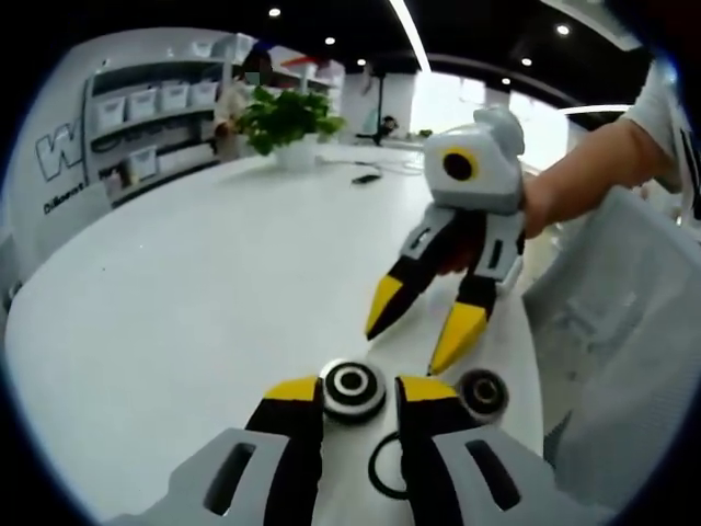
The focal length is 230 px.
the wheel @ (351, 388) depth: 12.4 cm.
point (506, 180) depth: 12.8 cm.
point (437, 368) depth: 12.0 cm.
